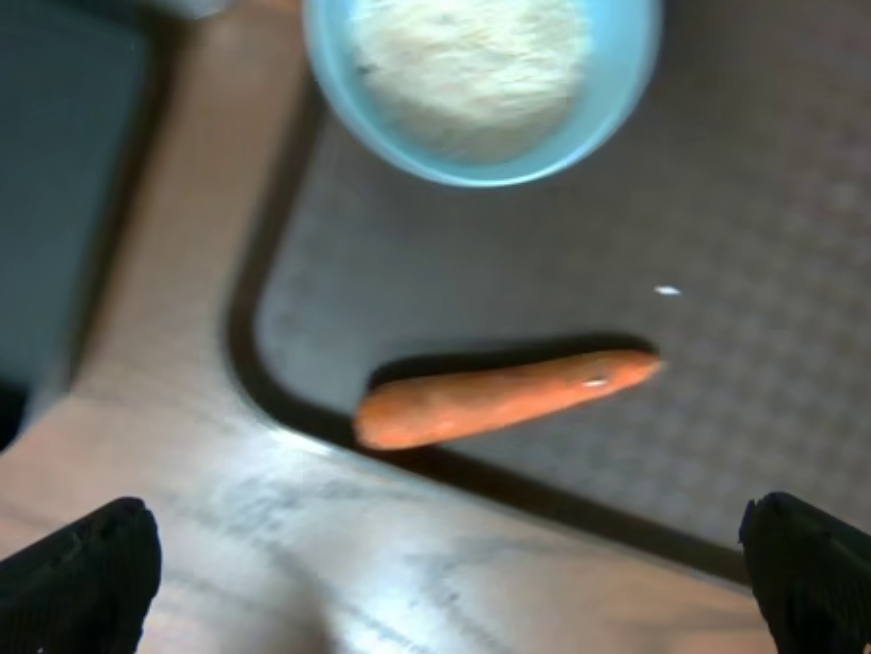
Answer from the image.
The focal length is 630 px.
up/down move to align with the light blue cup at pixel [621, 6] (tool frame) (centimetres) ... up: 7.0
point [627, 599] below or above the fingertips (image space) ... below
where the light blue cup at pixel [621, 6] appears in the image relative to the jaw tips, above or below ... above
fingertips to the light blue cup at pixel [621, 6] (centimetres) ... 21.1
